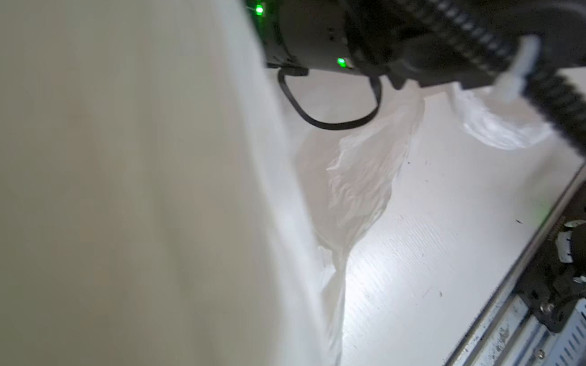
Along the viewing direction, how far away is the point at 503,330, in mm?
347
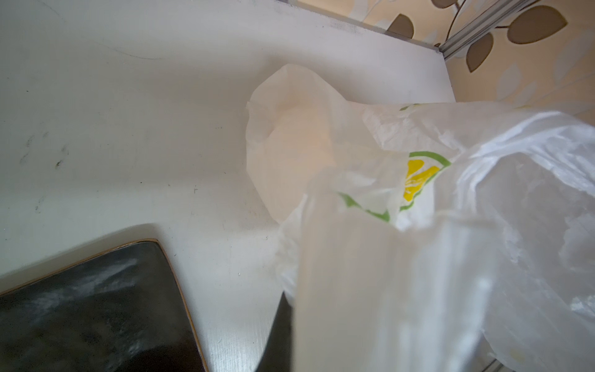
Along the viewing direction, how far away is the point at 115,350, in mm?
193
